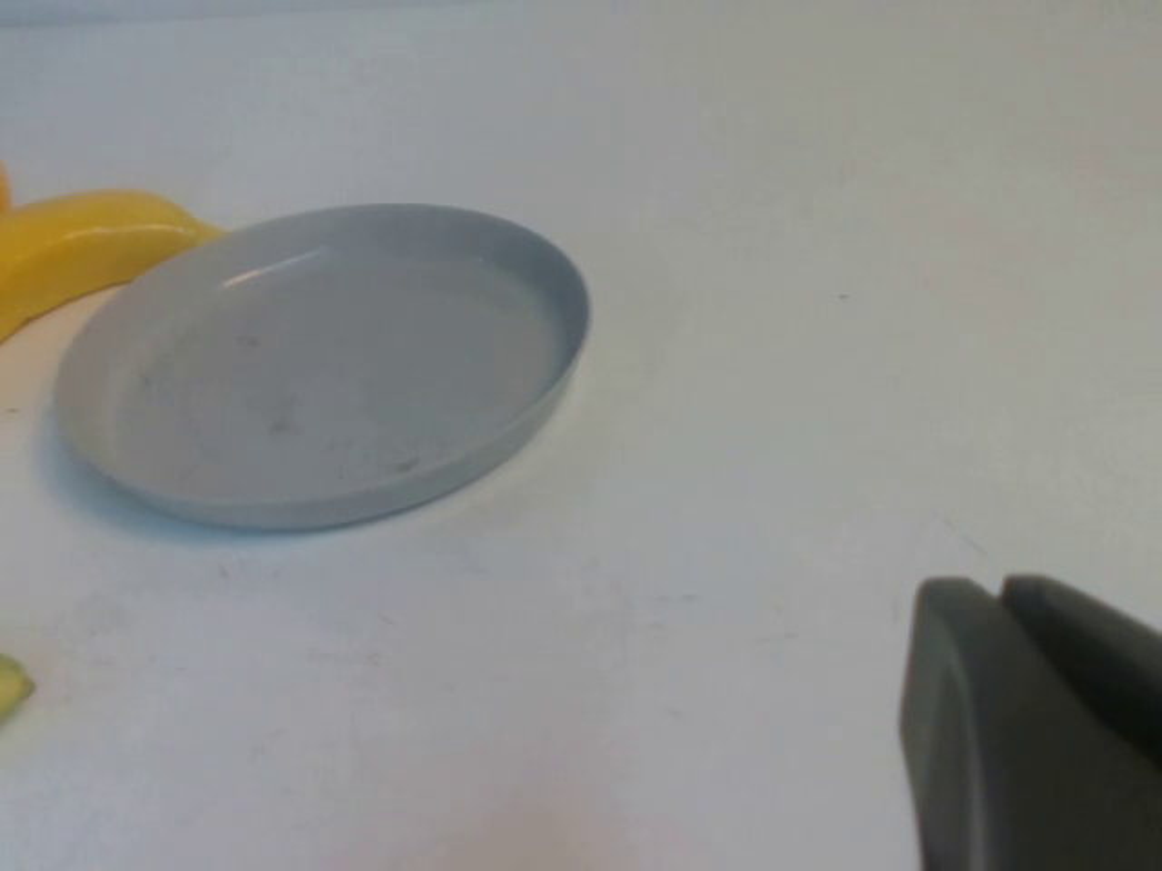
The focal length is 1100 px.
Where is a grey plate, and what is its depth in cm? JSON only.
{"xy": [329, 367], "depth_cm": 42.0}
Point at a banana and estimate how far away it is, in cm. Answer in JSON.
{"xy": [69, 245], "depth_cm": 46.1}
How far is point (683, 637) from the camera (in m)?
0.309
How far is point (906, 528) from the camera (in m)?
0.338
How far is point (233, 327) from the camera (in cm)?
44.5
